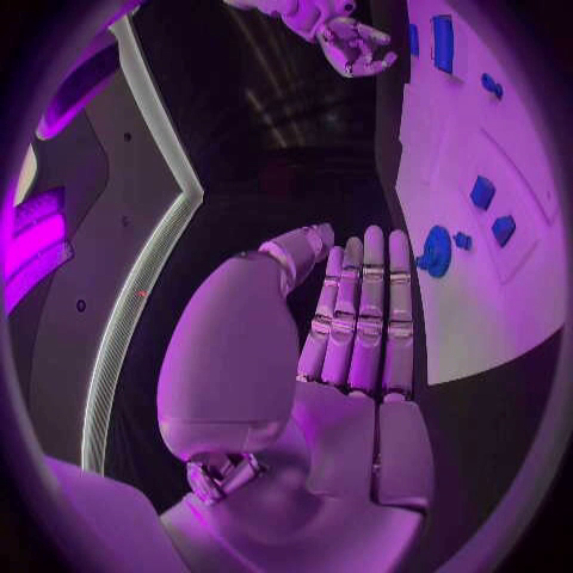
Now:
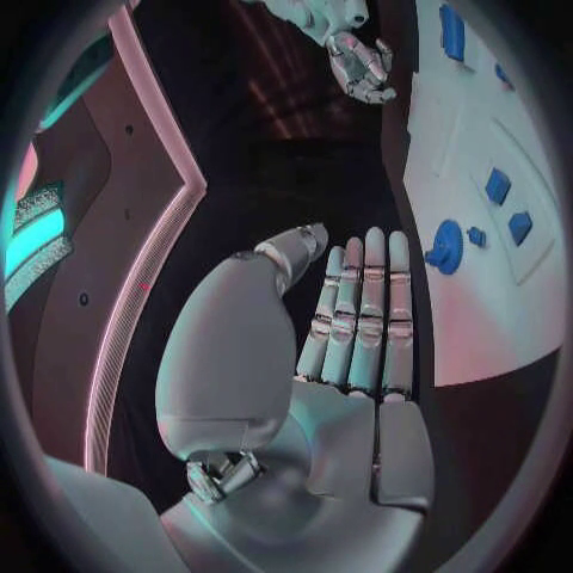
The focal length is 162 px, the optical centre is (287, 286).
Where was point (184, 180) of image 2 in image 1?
[182, 188]
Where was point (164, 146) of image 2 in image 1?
[162, 153]
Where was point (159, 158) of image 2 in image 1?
[157, 165]
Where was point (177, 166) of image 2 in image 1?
[175, 174]
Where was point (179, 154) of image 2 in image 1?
[177, 161]
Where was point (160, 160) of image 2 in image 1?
[158, 167]
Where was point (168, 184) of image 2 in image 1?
[166, 191]
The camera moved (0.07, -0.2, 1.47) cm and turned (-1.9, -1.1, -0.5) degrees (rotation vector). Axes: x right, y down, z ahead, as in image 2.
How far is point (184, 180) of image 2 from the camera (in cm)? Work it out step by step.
Match in image 1: (182, 188)
Lens distortion: too large to triangulate
Depth by eye ≈ 135.4 cm
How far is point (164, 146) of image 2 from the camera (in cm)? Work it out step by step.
Match in image 1: (162, 153)
Lens distortion: too large to triangulate
Depth by eye ≈ 107.2 cm
